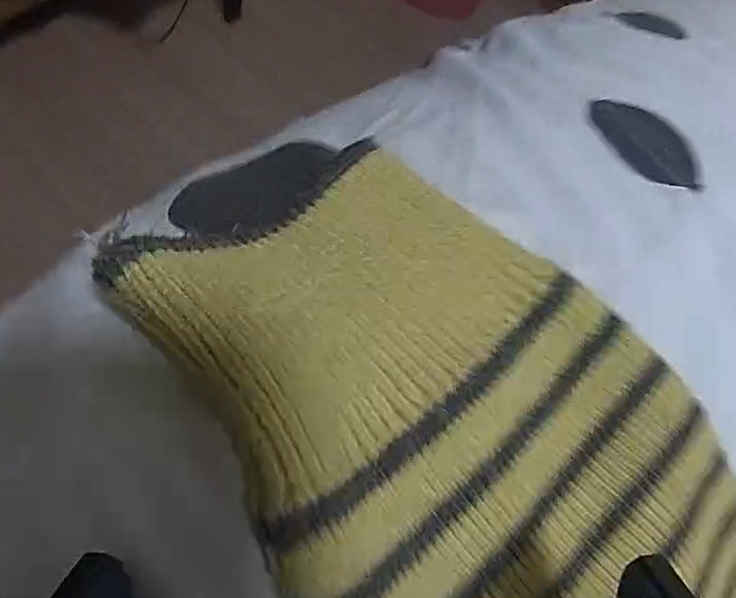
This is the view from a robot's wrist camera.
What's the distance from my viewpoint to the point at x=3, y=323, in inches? 5.5 inches
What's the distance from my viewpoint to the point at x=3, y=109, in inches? 32.3 inches
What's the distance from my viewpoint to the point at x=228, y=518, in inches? 5.0 inches
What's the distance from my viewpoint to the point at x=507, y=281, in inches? 6.5 inches
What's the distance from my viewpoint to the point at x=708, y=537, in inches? 5.7 inches
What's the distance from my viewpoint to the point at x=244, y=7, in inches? 42.1 inches
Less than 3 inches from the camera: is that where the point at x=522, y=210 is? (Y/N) N
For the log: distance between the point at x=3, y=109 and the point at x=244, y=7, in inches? 18.5 inches
